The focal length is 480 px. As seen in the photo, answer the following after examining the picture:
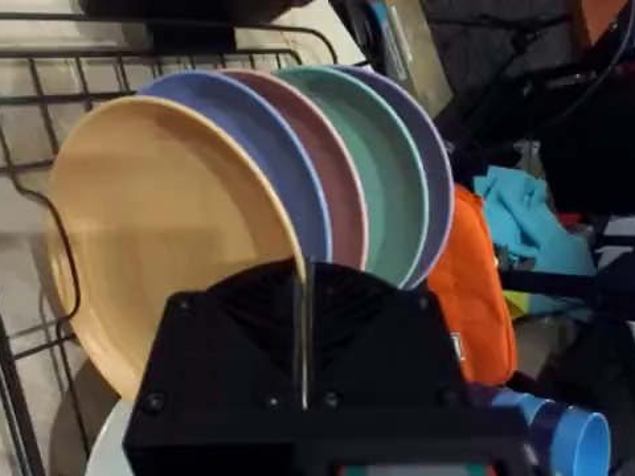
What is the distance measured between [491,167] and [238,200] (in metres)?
1.89

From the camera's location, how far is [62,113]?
308mm

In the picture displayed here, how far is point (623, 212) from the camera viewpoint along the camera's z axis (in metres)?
2.10

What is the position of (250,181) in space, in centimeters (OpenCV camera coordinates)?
(-2.9, -2.4, 20.6)

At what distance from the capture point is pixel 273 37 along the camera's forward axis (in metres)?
0.42

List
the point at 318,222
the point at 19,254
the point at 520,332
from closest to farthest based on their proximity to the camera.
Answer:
the point at 318,222 → the point at 19,254 → the point at 520,332

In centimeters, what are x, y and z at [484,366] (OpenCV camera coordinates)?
(17.7, 13.7, 52.3)

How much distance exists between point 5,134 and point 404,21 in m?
1.71

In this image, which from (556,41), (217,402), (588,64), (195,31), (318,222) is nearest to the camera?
(217,402)

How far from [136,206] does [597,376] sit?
206.0 centimetres

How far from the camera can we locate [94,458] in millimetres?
288

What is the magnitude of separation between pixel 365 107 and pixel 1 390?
0.28m

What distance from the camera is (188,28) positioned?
32.3 centimetres

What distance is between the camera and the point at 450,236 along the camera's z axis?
1.642 feet

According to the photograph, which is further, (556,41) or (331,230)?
(556,41)

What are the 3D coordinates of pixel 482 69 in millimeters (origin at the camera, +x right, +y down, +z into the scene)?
(793, -816, 2360)

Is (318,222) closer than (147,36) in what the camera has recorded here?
Yes

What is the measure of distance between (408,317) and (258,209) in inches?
3.37

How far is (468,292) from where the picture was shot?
0.51m

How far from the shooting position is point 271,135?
0.26 m

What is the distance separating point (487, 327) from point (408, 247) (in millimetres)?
249

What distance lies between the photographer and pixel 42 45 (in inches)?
11.89
